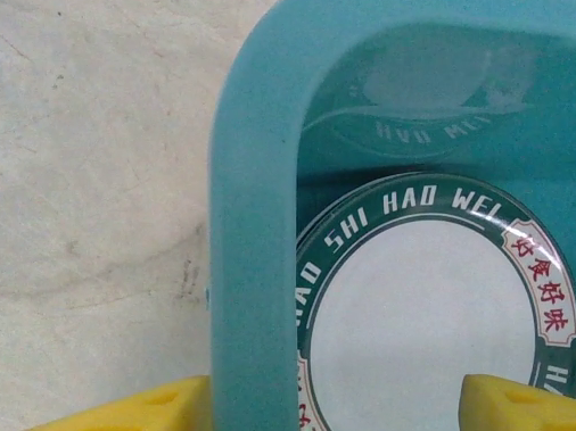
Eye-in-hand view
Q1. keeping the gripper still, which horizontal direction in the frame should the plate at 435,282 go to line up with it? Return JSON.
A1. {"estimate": "left"}

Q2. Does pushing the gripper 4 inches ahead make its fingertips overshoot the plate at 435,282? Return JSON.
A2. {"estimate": false}

